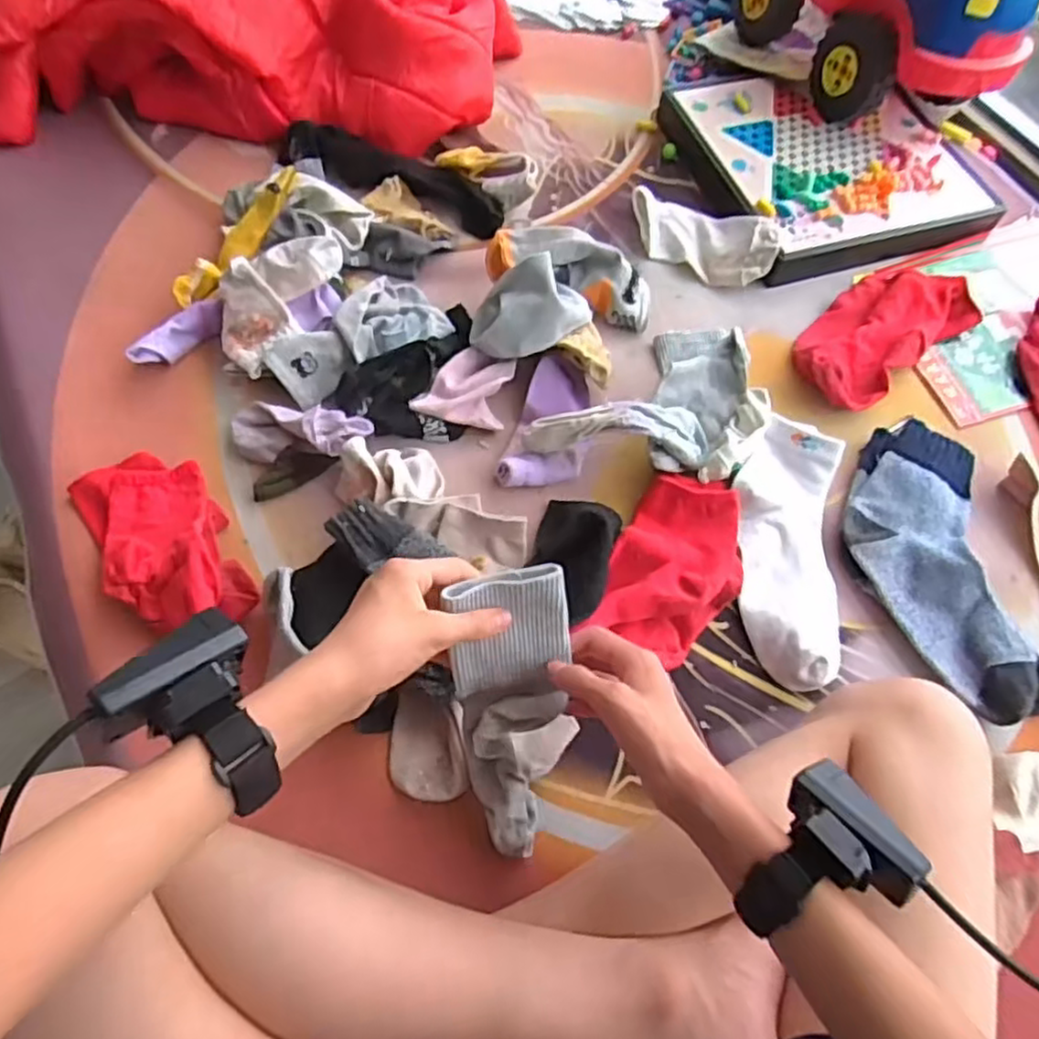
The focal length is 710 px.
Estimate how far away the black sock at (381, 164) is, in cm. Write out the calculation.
Edge pixels: (286, 134), (504, 218)
True span ≈ 25.3 cm
Span in pixels = √((504 − 286)² + (218 − 134)²) = 234 px
Depth = focal length × true span / span in pixels = 710 × 25.3 / 234 = 76.8 cm
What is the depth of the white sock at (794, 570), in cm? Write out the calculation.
Edge pixels: (787, 419), (782, 686)
True span ≈ 22.7 cm
Span in pixels = √((787 − 782)² + (686 − 419)²) = 267 px
Depth = focal length × true span / span in pixels = 710 × 22.7 / 267 = 60.4 cm
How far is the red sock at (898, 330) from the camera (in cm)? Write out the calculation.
Edge pixels: (817, 392), (963, 277)
True span ≈ 18.6 cm
Span in pixels = √((963 − 817)² + (392 − 277)²) = 186 px
Depth = focal length × true span / span in pixels = 710 × 18.6 / 186 = 71.0 cm
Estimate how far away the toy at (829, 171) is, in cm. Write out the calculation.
Edge pixels: (660, 100), (1001, 215)
True span ≈ 41.4 cm
Span in pixels = √((1001 − 660)² + (215 − 100)²) = 360 px
Depth = focal length × true span / span in pixels = 710 × 41.4 / 360 = 81.7 cm
